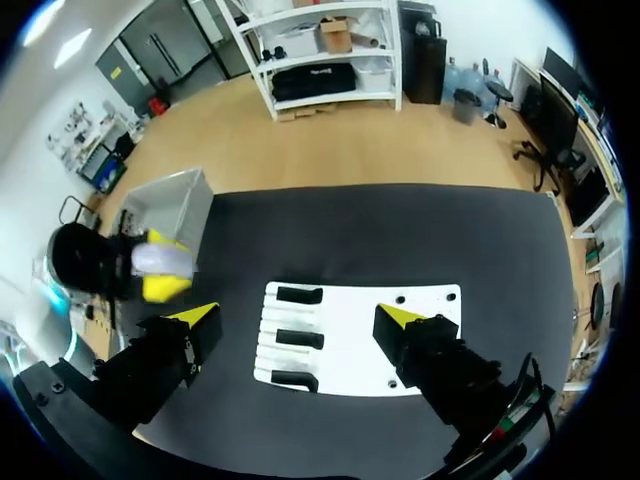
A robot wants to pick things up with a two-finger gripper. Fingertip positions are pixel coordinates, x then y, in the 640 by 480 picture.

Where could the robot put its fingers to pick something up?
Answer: [[301, 352], [304, 323]]

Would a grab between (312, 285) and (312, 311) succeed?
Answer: Yes

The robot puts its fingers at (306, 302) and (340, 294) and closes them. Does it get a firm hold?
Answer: No

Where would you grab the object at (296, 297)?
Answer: [[301, 312], [303, 283]]

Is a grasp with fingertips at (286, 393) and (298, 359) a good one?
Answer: Yes

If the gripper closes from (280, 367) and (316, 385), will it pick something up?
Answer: No

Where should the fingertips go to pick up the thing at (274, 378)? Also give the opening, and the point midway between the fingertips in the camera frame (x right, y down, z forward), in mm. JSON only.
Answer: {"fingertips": [[295, 390], [299, 363]], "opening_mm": 44, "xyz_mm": [-12, 199, 243]}

